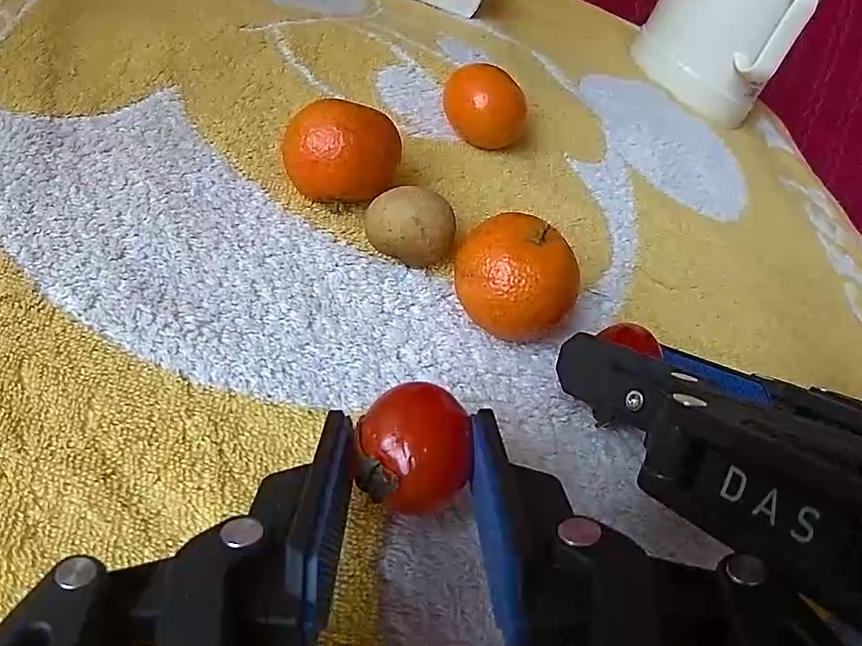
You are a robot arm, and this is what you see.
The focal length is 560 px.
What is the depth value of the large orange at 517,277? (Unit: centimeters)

15.7

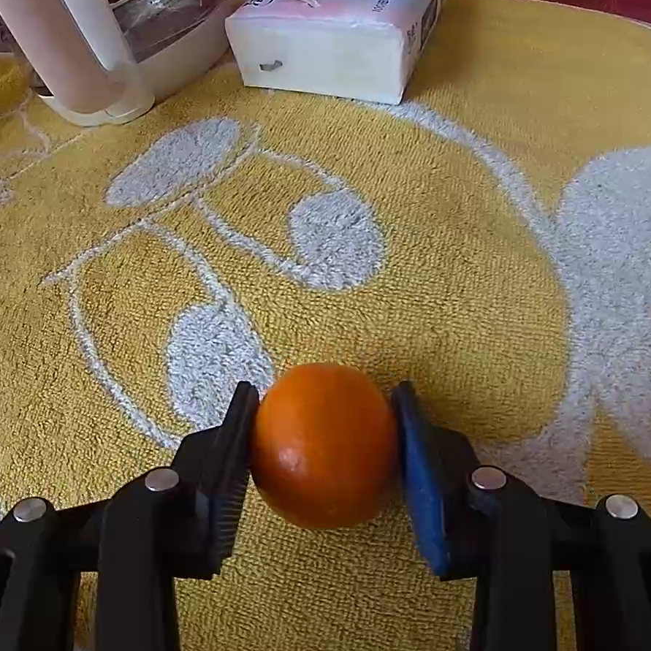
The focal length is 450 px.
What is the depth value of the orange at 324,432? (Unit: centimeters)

9.2

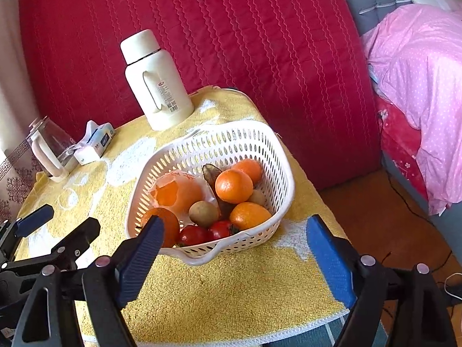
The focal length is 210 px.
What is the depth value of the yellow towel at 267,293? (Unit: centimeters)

16.5

